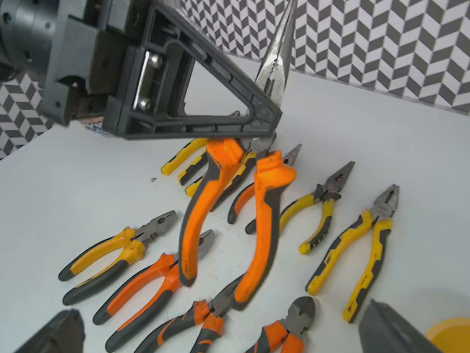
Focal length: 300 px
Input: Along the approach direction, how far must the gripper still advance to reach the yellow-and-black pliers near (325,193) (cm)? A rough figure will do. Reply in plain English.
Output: Along where the gripper points, the separation between its tips and the yellow-and-black pliers near (325,193) is 27 cm.
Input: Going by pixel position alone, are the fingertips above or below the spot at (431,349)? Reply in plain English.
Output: In the photo, the fingertips are above the spot at (431,349).
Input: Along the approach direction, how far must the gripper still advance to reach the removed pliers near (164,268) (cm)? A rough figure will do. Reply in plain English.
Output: Along where the gripper points, the separation between its tips and the removed pliers near (164,268) is 20 cm.
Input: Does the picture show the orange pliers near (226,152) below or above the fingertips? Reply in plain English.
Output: In the picture, the orange pliers near (226,152) is above the fingertips.
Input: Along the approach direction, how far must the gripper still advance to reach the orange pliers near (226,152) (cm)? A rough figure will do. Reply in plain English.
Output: Along where the gripper points, the separation between its tips and the orange pliers near (226,152) is 8 cm.
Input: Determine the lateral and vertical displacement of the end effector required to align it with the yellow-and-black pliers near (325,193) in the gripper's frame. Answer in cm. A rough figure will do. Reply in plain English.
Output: The sideways and vertical offset from the gripper's axis to the yellow-and-black pliers near (325,193) is 16 cm to the right and 14 cm down.
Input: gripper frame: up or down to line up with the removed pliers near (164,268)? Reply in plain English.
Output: In the gripper frame, the vertical direction toward the removed pliers near (164,268) is down.
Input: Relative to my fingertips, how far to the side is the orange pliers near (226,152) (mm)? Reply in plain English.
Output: The TCP must translate sideways to align with the orange pliers near (226,152), by 13 mm to the right.
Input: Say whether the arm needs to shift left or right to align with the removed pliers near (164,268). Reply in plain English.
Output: To line up with the removed pliers near (164,268), the gripper must shift left.
